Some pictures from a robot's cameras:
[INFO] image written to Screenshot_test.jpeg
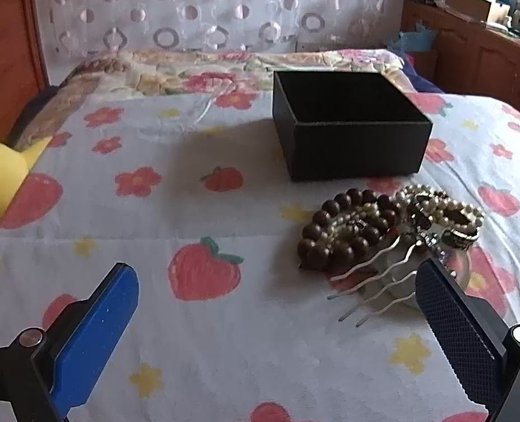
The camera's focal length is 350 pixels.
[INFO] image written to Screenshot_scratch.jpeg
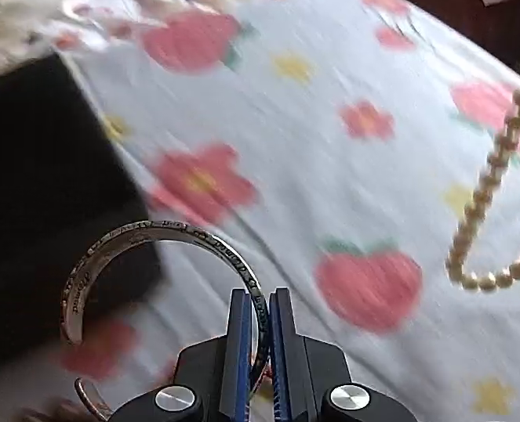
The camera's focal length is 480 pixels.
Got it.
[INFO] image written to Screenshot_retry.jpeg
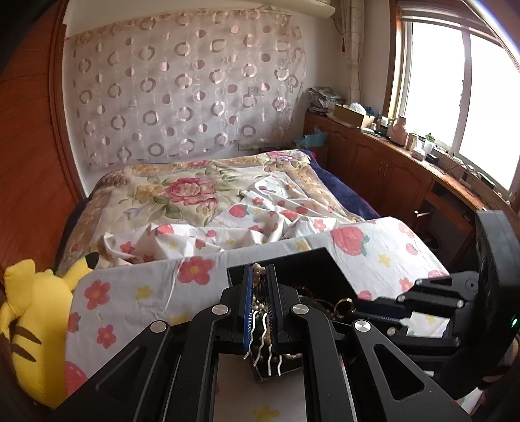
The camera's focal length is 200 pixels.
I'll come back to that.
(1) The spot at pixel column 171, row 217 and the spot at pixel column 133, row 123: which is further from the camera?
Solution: The spot at pixel column 133, row 123.
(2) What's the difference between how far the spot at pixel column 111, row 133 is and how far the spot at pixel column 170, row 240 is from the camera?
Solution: Around 789 millimetres.
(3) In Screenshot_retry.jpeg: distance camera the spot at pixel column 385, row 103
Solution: Around 1384 millimetres.
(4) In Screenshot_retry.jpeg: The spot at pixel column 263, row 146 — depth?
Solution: Around 2013 millimetres.
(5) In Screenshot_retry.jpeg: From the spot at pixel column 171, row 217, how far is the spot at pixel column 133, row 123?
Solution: Around 1336 millimetres.
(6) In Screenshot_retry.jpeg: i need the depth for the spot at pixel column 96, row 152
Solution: Around 1372 millimetres.
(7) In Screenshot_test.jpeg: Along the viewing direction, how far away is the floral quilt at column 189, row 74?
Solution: Around 1188 millimetres.
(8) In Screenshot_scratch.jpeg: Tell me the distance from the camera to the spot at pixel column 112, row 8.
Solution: Around 875 millimetres.
